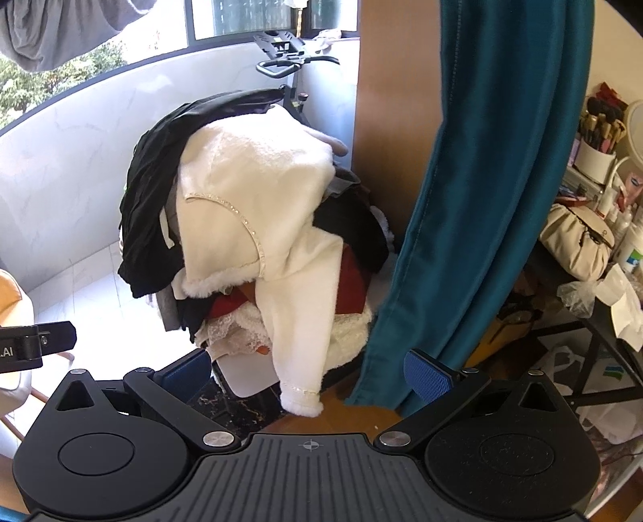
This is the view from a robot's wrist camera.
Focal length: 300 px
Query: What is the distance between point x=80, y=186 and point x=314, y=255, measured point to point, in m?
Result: Somewhere around 1.09 m.
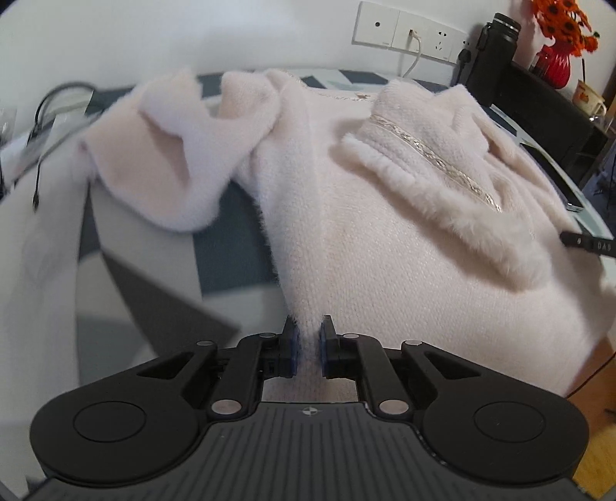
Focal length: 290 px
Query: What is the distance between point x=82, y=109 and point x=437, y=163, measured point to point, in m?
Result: Somewhere around 0.50 m.
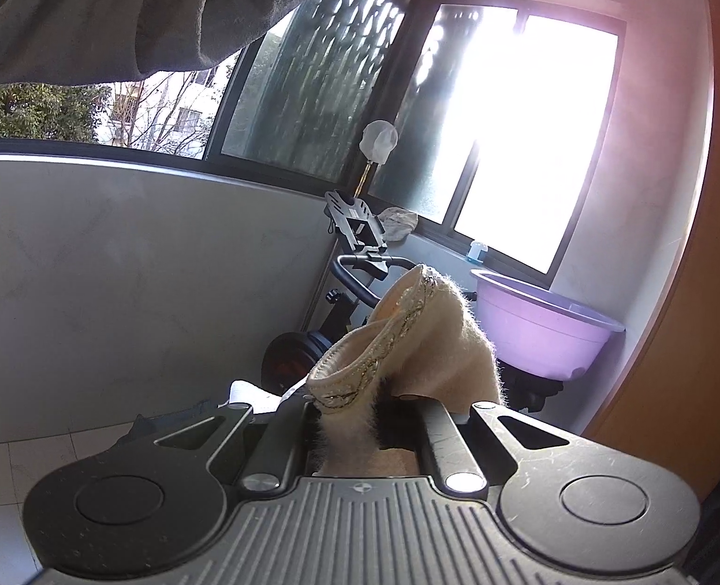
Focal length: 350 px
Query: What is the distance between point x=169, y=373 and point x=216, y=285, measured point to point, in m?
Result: Somewhere around 0.40 m.
